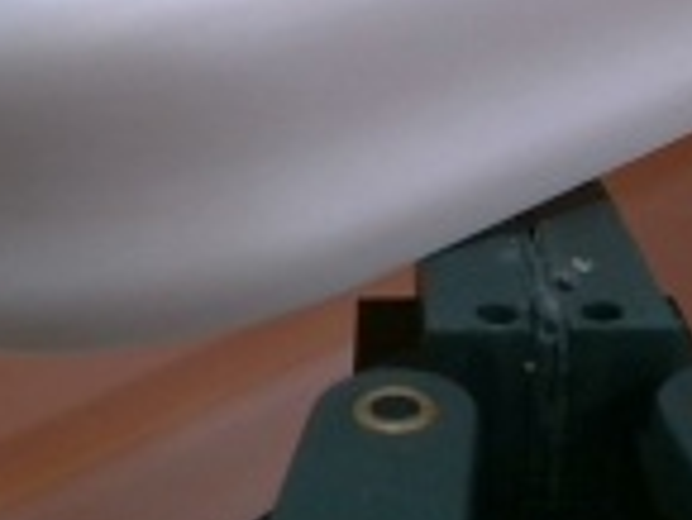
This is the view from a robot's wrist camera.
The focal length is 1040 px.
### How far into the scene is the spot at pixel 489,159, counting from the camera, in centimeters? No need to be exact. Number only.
9

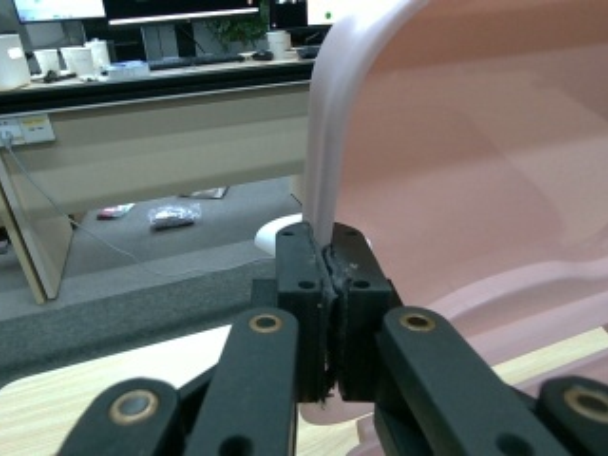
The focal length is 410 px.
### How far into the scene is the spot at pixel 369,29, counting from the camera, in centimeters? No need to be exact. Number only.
9

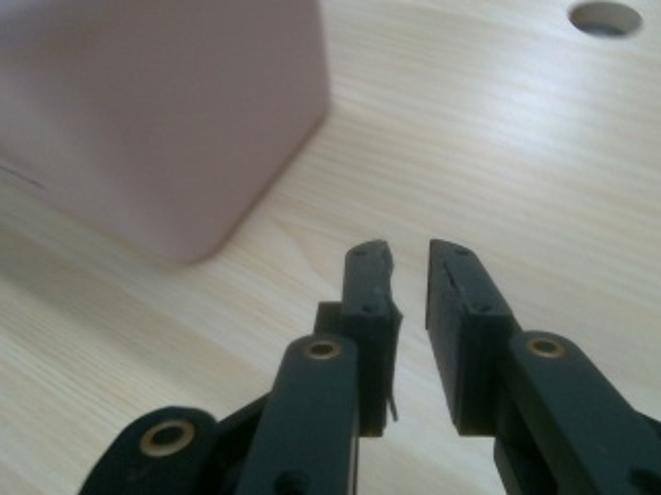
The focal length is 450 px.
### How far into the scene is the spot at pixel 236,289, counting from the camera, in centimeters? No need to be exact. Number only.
22

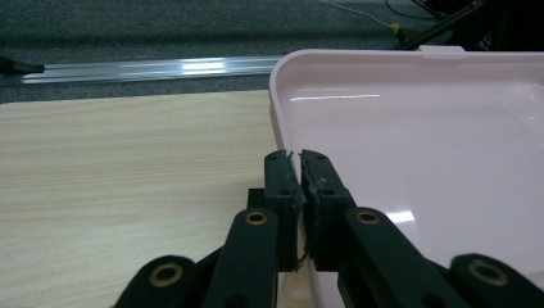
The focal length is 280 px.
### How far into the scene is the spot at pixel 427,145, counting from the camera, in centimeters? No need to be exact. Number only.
18

